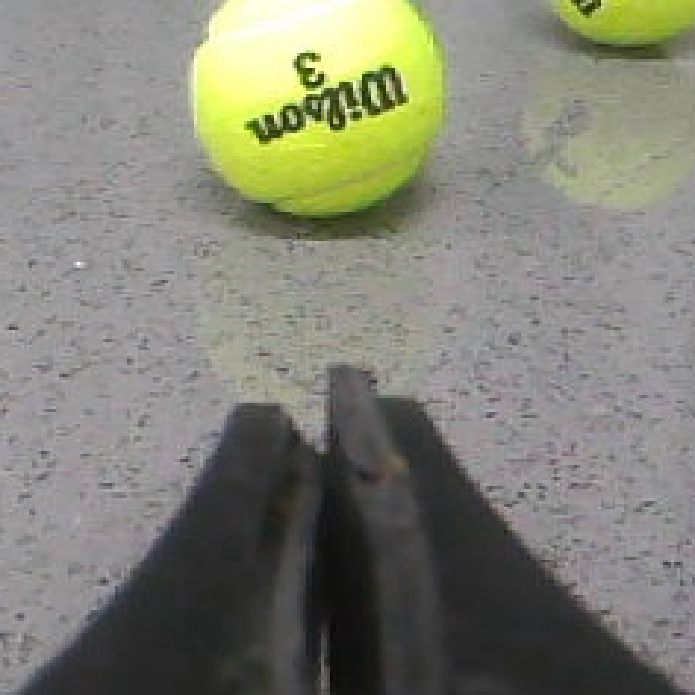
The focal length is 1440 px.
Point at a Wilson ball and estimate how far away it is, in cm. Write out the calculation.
Position in the image: (316, 89)
Edges: (192, 89), (446, 89)
Span in pixels = 446 - 192 = 254 px
Physical span: about 6.8 cm
Distance = focal length * physical span / span in pixels = 1440 * 6.8 / 254 = 38.6 cm
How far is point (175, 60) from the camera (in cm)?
54.1
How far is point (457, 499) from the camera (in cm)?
10.0
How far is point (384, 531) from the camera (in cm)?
9.6
